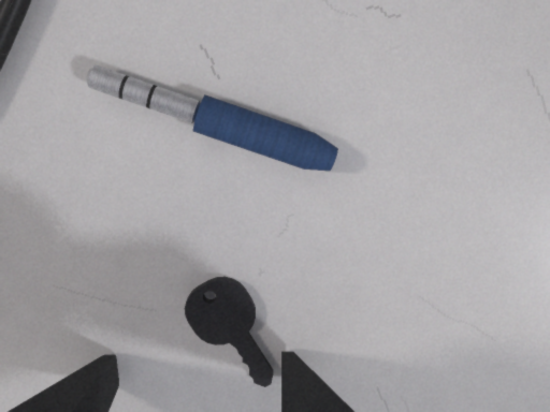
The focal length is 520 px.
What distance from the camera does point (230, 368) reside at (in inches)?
6.51

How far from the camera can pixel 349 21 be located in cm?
14.0

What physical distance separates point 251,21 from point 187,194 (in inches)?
2.01

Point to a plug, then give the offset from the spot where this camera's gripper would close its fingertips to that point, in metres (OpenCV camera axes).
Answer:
[222,121], offset (0.010, -0.072, -0.028)

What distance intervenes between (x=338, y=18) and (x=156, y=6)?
0.048 m

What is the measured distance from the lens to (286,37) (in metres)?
0.141

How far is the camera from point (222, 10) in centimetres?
13.9

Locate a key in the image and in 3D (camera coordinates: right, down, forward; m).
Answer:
(228, 322), at (-0.014, 0.035, 0.158)

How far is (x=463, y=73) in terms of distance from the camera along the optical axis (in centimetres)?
14.3

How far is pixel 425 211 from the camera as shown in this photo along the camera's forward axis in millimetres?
153

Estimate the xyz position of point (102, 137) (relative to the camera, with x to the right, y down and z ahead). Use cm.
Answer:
(-4.8, -1.9, 14.7)

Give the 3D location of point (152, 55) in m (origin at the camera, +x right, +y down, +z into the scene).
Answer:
(-0.033, -0.041, 0.142)

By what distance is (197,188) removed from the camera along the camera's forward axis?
15.1 cm

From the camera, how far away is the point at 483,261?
157mm
